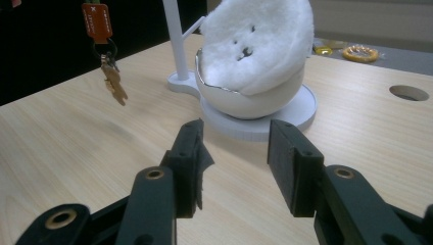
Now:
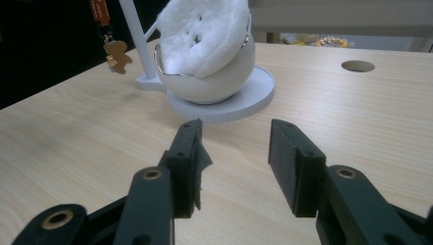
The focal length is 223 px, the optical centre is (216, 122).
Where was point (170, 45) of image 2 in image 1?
[212, 52]
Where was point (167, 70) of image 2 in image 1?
[208, 80]
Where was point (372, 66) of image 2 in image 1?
[425, 95]
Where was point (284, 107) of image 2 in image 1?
[326, 132]
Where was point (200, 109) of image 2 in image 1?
[238, 124]
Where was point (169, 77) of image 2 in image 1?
[209, 88]
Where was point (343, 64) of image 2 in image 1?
[391, 89]
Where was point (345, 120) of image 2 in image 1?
[398, 159]
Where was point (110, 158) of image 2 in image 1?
[139, 167]
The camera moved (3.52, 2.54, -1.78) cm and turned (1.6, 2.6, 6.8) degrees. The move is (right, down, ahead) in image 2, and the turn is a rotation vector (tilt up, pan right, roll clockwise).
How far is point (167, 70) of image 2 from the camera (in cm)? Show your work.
Same point in image 1: (208, 80)
Lens distortion: small
With the camera's turn undone = (208, 80) rotated by (-1.6, -2.6, -6.8) degrees = (193, 88)
Parallax in x = 193 - 167 = 26 px
Pixels from centre = 193 - 216 = -23 px
Depth = (focal length · move right - pixels from centre · move ahead) / parallax = (223 · 3.52 - (-23) · (-1.78)) / 26 = (784.96 - 40.94) / 26 = 744.02 / 26 = 28.6 cm
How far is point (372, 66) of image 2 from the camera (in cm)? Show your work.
Same point in image 1: (425, 95)
Lens distortion: small
With the camera's turn undone = (425, 95) rotated by (-1.6, -2.6, -6.8) degrees = (402, 79)
Parallax in x = 402 - 372 = 30 px
Pixels from centre = 402 - 216 = 186 px
Depth = (focal length · move right - pixels from centre · move ahead) / parallax = (223 · 3.52 - 186 · (-1.78)) / 30 = (784.96 - (-331.08)) / 30 = 1116.04 / 30 = 37.2 cm
